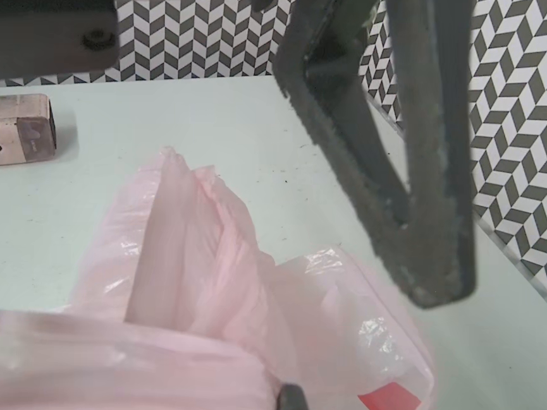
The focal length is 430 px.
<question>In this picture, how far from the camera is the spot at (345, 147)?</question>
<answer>Around 9.0 centimeters.</answer>
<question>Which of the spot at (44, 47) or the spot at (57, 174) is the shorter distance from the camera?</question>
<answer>The spot at (44, 47).</answer>
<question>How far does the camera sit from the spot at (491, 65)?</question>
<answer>Around 57.4 centimeters.</answer>
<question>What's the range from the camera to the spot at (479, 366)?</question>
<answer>Around 45.3 centimeters.</answer>
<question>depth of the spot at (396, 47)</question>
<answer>Around 6.9 centimeters.</answer>
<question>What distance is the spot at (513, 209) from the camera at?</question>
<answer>Around 57.3 centimeters.</answer>
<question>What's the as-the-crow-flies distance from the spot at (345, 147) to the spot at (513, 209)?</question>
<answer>Around 56.8 centimeters.</answer>
